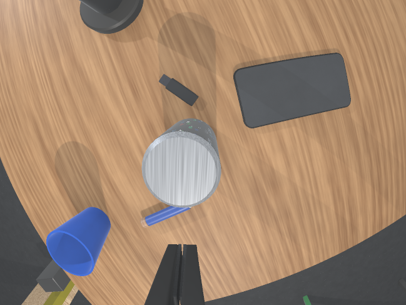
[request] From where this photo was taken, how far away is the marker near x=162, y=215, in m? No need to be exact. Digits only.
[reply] 0.31
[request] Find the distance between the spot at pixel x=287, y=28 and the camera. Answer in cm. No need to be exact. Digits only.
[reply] 26
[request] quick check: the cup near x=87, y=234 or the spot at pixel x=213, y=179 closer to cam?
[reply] spot at pixel x=213, y=179
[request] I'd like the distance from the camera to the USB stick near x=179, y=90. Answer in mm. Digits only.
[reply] 280
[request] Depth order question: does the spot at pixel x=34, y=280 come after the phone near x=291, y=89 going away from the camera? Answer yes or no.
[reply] Yes.
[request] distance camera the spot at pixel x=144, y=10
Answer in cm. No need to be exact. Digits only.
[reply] 26
